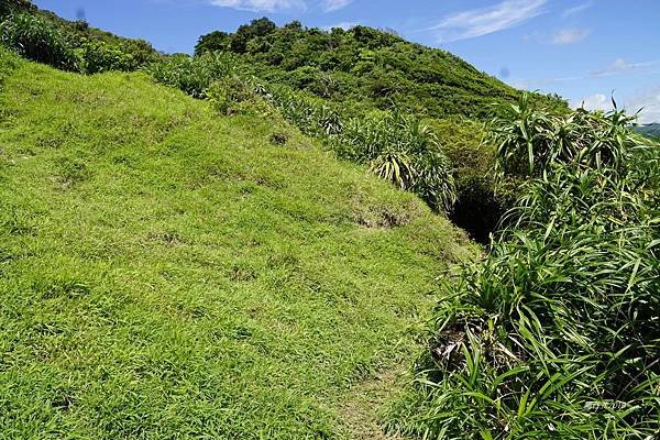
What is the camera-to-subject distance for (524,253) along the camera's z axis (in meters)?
3.32

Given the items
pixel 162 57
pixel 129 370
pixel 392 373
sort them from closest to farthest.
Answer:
pixel 129 370
pixel 392 373
pixel 162 57

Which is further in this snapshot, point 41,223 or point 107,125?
point 107,125

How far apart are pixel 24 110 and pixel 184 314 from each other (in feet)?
16.3

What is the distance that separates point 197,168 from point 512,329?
4.74 m

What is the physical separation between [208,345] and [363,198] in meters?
4.06

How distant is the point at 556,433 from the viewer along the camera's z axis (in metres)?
2.46

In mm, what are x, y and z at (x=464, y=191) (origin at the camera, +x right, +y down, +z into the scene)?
(2591, -539, 9992)

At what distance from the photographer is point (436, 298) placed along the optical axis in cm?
551

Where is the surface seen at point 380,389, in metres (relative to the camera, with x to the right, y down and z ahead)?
(0.36, 1.22, 3.72)

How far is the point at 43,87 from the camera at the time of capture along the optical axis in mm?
7684

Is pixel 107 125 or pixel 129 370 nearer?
pixel 129 370

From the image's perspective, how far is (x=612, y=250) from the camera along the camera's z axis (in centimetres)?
286

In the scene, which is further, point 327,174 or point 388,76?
point 388,76

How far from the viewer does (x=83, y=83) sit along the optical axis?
8.18 metres

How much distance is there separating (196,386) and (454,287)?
178 cm

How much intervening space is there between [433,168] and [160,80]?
5.33 metres

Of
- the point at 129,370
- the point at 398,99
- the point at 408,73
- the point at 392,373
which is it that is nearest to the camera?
the point at 129,370

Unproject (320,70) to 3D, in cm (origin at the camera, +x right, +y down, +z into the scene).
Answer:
(-50, -791, 2758)

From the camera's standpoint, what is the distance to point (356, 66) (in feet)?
94.3

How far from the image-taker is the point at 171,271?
442 cm

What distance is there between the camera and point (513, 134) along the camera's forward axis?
14.2 ft

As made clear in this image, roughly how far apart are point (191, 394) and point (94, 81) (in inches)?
272
